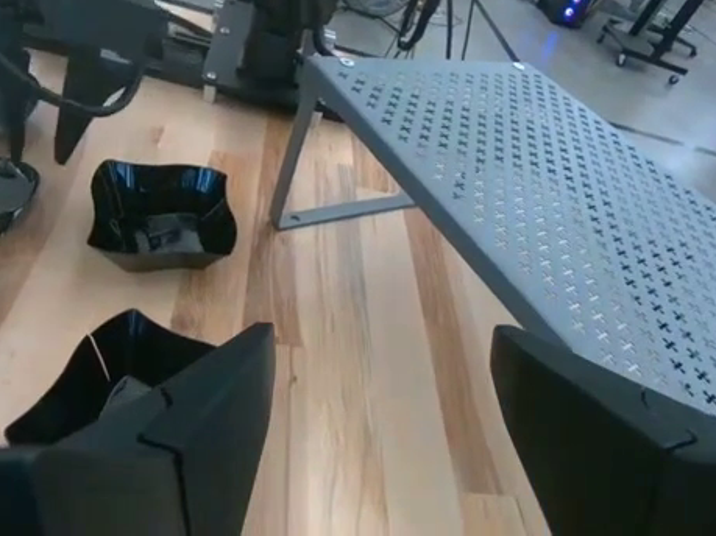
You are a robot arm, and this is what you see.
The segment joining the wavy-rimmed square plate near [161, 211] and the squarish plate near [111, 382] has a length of 14.7 cm.
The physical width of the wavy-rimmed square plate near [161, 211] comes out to 8.9 cm.
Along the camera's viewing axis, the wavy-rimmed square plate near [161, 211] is 37.7 cm out.
